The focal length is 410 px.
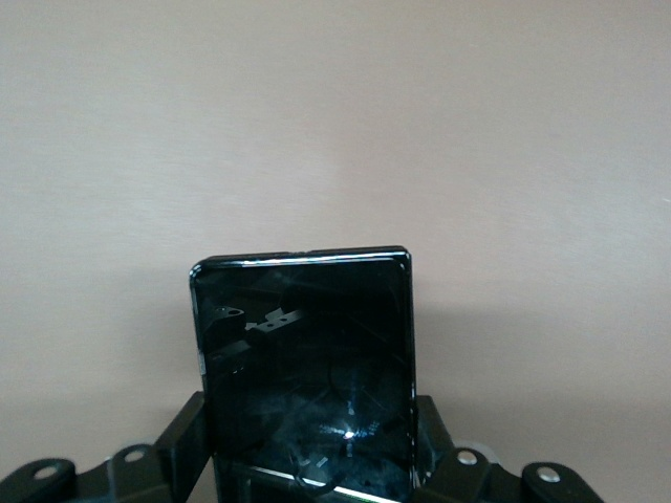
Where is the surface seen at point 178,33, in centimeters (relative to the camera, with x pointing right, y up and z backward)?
(-7.4, 10.3, -18.6)

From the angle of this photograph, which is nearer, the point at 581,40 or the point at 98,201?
the point at 98,201

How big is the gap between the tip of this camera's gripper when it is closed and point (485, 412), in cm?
9.6

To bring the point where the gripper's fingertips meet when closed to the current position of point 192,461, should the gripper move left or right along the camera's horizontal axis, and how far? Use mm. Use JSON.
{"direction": "left", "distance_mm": 38}

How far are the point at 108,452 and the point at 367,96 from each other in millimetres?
205

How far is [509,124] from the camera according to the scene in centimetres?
20.7

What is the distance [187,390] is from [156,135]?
11.8 cm

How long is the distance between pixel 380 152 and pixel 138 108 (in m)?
0.114

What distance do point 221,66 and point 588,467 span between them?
0.906ft

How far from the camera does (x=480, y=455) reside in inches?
4.29

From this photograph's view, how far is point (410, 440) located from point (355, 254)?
6.4cm

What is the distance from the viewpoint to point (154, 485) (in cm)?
9.5

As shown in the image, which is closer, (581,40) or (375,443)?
(375,443)

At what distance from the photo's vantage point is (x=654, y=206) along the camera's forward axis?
0.719 feet

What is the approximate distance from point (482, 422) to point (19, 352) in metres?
0.220

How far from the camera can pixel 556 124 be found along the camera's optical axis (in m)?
0.211

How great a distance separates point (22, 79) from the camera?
177 millimetres

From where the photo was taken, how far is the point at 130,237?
18.4cm

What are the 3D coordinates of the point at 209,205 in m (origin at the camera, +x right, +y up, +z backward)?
(-0.060, 0.023, -0.188)

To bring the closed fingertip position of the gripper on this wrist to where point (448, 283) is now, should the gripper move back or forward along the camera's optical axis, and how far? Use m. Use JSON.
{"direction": "forward", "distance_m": 0.039}

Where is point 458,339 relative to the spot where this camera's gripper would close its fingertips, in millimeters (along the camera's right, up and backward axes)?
(71, 21, -40)

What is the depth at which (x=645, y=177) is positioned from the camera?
0.218 m

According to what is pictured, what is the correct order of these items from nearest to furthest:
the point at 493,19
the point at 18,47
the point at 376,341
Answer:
the point at 376,341 < the point at 18,47 < the point at 493,19

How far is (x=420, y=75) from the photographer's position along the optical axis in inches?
7.93

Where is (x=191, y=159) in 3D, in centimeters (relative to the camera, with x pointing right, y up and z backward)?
(-6.8, 4.5, -18.7)

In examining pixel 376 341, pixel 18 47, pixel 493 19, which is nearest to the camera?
pixel 376 341

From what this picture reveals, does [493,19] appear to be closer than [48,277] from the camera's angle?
No
